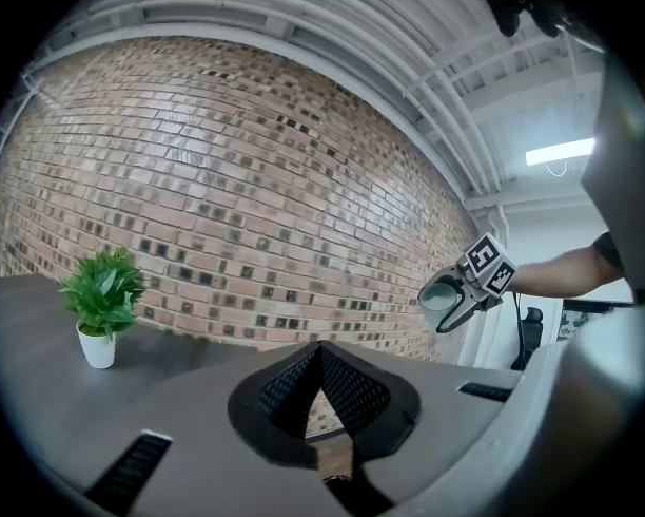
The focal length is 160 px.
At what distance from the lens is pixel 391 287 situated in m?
0.93

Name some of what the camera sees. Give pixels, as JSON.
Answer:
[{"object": "ceiling light", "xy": [561, 152]}]

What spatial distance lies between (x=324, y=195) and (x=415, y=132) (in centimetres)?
130.8

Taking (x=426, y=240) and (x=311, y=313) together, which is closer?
(x=311, y=313)

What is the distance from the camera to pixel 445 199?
1343 mm

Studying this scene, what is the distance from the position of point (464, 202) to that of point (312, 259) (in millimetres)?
2322

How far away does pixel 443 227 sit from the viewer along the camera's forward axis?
129.2cm

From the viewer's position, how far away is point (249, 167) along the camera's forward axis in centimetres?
55.7

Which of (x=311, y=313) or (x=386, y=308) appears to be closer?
(x=311, y=313)

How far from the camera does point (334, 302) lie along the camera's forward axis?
74.1 centimetres

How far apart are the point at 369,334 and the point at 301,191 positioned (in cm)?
84.4

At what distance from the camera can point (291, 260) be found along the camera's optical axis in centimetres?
64.5

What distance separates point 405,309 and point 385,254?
445 mm

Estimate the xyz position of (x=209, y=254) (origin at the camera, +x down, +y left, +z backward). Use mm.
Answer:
(-14, 408, -504)

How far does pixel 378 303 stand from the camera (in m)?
0.88

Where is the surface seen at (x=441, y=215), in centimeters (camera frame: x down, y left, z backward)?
(-40.5, -111.8, -127.4)

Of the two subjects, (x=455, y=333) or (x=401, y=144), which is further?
(x=455, y=333)

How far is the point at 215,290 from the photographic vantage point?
51.4 cm
